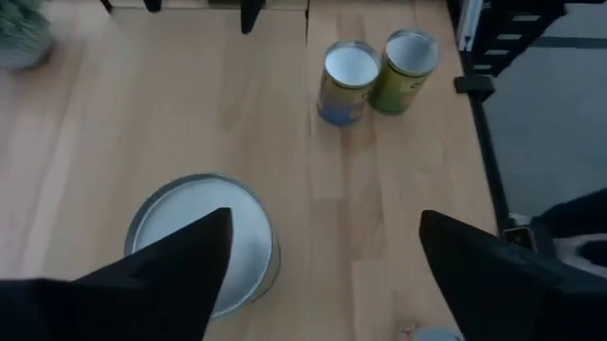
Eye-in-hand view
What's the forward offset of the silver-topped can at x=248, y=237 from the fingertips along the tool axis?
Roughly 3.3 cm ahead of the tips.

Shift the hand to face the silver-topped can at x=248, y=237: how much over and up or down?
3.8 cm to the left and 2.4 cm down in the gripper's frame.

